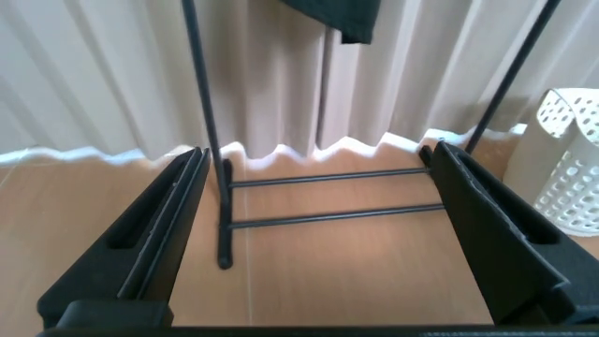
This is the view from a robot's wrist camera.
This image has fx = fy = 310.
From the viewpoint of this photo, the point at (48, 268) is 34.1 inches away.
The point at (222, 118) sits 39.2 inches from the camera.
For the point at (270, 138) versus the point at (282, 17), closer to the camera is the point at (282, 17).
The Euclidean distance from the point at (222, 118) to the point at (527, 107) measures 44.9 inches.
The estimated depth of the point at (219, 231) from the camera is 36.3 inches.
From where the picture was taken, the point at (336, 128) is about 44.0 inches away.
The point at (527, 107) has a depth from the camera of 45.6 inches.
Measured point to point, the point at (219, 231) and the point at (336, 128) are 21.4 inches apart.
